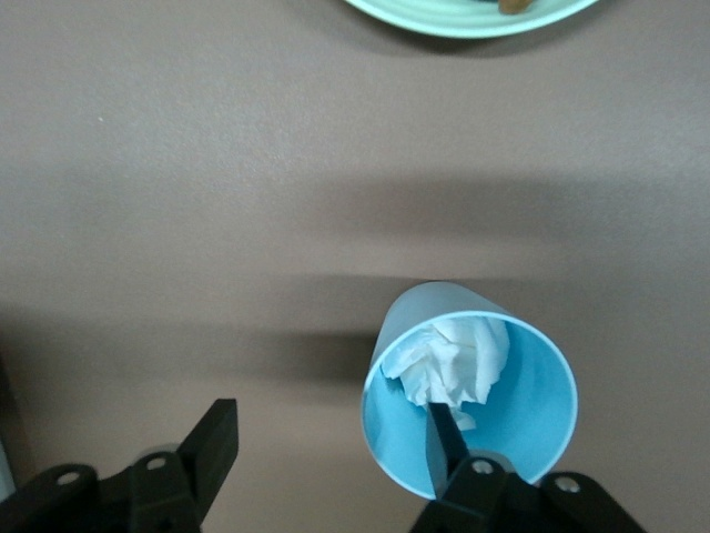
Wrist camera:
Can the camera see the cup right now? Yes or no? yes
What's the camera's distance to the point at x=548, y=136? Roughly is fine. 21 cm
